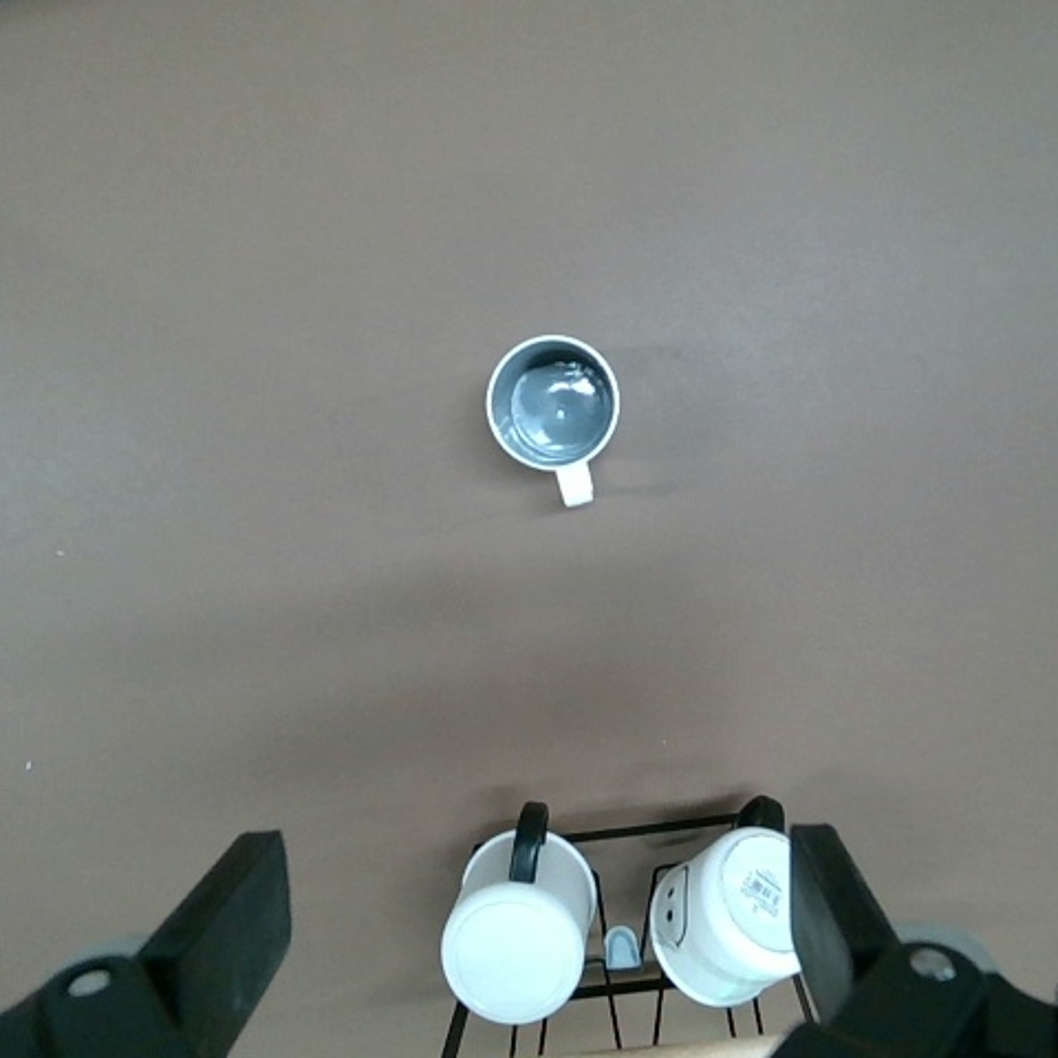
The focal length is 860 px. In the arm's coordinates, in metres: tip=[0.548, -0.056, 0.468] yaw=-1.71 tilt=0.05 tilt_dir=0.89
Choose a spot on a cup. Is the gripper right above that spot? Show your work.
Cup: at (519, 924)
Spot straight below the gripper: (603, 556)
Offset right in the picture ≈ -0.048 m
Offset up in the picture ≈ -0.199 m
Picture right, in the arm's axes = (cos(yaw), sin(yaw)) = (cos(-1.71), sin(-1.71)) = (-0.139, -0.990)
Picture up, in the arm's axes = (-sin(yaw), cos(yaw)) = (0.990, -0.139)
Move = offset right × picture right + offset up × picture up = -0.048 × (-0.139, -0.990) + (-0.199) × (0.990, -0.139) = (-0.190, 0.075) m
Goal = tip + move = (0.548, -0.056) + (-0.190, 0.075) = (0.358, 0.019) m
Distance to move = √((-0.190)² + 0.075²) = 0.204 m
Lined up (within 0.02 m)? 0.204 ≥ 0.02, so no
